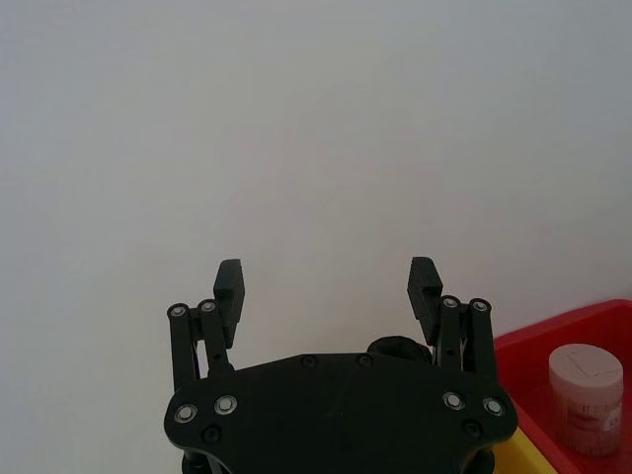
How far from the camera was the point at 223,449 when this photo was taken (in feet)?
0.309

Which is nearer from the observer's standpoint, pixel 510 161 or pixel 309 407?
pixel 309 407

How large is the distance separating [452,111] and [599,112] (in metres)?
0.152

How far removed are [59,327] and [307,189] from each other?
0.692 ft

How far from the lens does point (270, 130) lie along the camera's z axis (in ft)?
0.944

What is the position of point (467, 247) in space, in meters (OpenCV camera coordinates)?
(0.138, 0.008, 0.352)

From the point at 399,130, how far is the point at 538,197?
156 mm

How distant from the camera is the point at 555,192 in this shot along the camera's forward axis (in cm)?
36.2

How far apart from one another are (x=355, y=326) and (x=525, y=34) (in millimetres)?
284

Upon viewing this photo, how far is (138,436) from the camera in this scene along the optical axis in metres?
0.317

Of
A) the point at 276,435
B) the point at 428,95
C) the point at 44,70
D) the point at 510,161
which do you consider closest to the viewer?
the point at 276,435

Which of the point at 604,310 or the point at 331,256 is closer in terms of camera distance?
the point at 331,256

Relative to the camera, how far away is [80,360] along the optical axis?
0.292 meters

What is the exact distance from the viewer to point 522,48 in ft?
1.052

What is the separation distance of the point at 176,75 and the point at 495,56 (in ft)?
0.825

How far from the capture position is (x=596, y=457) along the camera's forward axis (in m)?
0.316

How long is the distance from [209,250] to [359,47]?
19.0 cm

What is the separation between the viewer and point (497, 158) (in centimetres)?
33.9

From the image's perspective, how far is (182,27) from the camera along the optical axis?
259mm

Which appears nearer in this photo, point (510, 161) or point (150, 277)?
point (150, 277)

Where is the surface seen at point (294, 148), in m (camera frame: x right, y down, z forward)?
(-0.015, -0.068, 0.295)

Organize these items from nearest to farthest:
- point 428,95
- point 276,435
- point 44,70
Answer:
point 276,435
point 44,70
point 428,95

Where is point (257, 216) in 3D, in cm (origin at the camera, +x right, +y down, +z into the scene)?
(-4.5, -1.7, 30.0)
